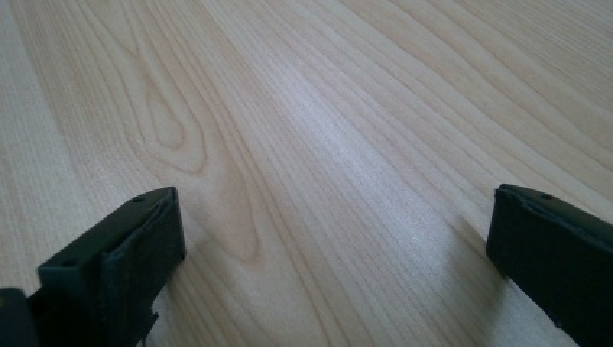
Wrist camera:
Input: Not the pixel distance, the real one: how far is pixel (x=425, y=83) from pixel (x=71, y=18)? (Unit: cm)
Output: around 16.2cm
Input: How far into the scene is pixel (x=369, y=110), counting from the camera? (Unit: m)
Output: around 0.120m
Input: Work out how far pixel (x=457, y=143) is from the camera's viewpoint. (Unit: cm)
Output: around 11.3cm
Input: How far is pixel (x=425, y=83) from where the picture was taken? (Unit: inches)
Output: around 5.0in
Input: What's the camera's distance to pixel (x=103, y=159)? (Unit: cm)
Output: around 11.1cm
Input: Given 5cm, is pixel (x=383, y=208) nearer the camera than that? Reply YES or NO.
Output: NO
